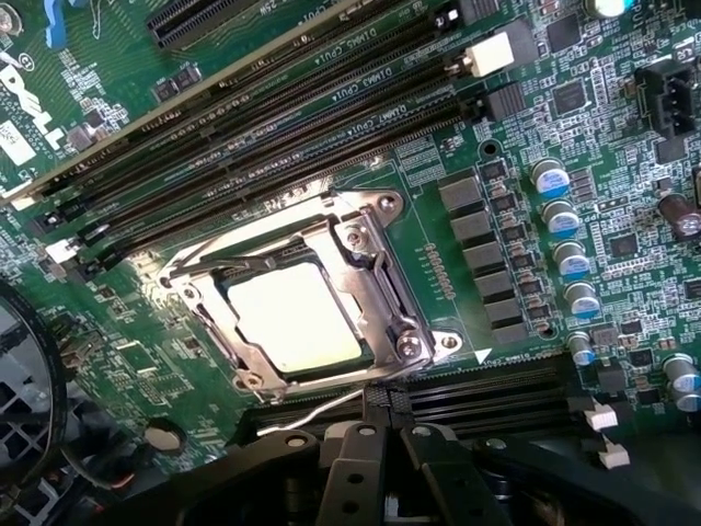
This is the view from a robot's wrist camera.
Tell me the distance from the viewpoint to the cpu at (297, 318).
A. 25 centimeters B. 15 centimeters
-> B.
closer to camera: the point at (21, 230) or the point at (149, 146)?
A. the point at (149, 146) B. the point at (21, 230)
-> A.
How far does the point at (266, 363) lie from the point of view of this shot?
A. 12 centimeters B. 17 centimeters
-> B.
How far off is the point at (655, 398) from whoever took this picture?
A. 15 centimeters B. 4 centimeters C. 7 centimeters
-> A.
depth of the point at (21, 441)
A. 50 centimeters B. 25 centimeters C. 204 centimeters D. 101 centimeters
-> B.
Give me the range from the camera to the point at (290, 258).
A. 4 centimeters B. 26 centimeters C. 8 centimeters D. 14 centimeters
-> D.
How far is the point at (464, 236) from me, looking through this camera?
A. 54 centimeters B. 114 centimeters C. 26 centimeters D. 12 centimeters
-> D.
